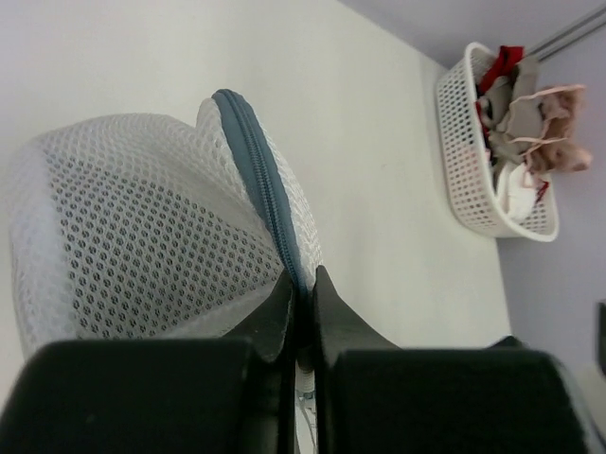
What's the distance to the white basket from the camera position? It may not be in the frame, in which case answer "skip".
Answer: 0.582 meters
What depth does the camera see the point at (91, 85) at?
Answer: 0.341 meters
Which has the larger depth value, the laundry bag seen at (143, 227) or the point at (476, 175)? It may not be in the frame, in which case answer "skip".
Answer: the point at (476, 175)
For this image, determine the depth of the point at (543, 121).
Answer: 0.608 meters
